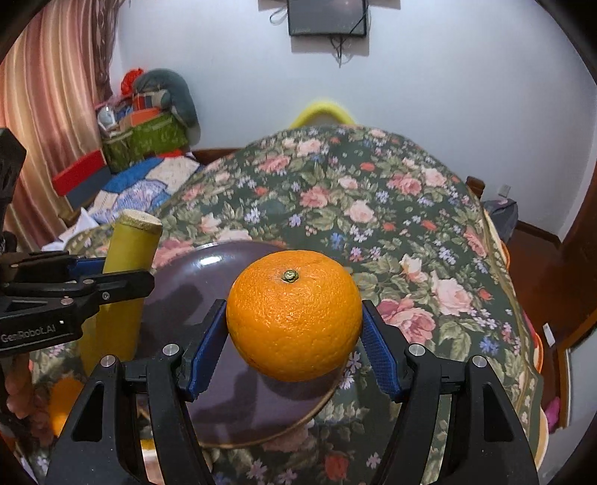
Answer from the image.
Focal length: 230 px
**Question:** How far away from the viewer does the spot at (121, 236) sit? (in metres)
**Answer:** 0.123 m

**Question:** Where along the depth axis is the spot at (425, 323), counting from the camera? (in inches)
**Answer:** 6.7 in

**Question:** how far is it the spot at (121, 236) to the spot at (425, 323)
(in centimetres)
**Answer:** 24.5 cm

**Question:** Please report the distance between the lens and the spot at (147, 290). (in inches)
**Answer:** 5.1 in

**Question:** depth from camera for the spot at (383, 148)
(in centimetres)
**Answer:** 42.2 cm

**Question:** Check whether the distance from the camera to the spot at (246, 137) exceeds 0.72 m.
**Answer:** yep

